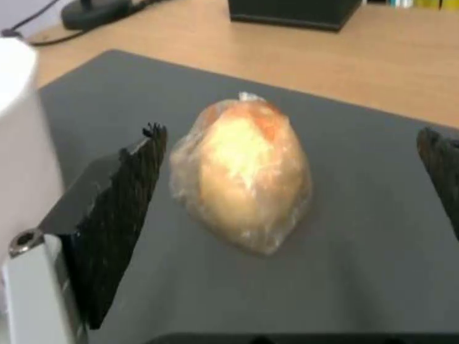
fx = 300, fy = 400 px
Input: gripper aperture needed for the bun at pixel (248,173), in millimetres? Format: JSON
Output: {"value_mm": 90}
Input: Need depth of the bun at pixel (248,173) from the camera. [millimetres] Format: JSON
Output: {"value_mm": 177}
